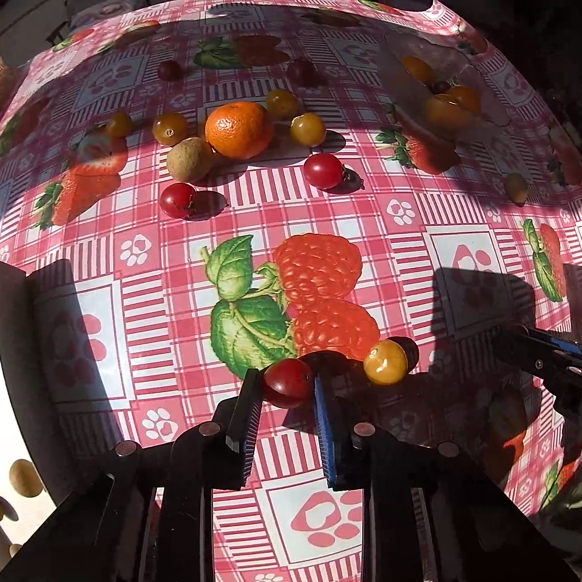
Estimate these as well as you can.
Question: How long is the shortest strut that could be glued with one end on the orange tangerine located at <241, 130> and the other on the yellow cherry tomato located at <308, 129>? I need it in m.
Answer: 0.014

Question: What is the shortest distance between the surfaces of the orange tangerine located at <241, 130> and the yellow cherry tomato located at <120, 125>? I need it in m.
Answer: 0.067

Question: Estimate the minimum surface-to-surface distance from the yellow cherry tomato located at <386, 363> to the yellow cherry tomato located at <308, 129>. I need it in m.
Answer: 0.118

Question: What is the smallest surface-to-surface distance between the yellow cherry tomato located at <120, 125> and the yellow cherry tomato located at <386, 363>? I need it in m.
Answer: 0.205

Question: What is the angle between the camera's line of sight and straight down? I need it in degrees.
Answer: 14

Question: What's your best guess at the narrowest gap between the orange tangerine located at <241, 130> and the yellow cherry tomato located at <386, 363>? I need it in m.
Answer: 0.116

